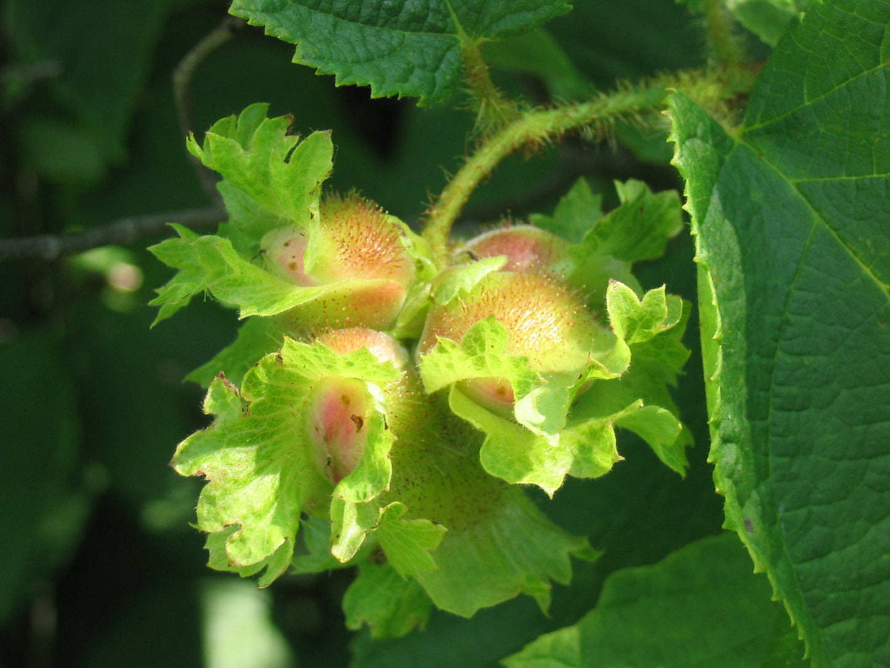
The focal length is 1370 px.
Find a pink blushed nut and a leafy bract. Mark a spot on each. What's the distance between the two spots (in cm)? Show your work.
Pink blushed nut: at (526, 325), depth ≈ 11.6 cm
Leafy bract: at (572, 399), depth ≈ 11.0 cm
Offset across the image ≈ 0.7 cm
Depth offset = 11.6 - 11.0 = 0.6 cm
Total distance = √(offset across the image² + depth offset²) = √(0.7² + 0.6²) = 0.9 cm
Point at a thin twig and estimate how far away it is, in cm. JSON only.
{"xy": [185, 93], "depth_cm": 15.9}
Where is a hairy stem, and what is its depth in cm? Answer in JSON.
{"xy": [570, 121], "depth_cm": 13.2}
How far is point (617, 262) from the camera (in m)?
0.125
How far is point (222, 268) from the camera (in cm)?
11.7
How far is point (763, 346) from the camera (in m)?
0.116
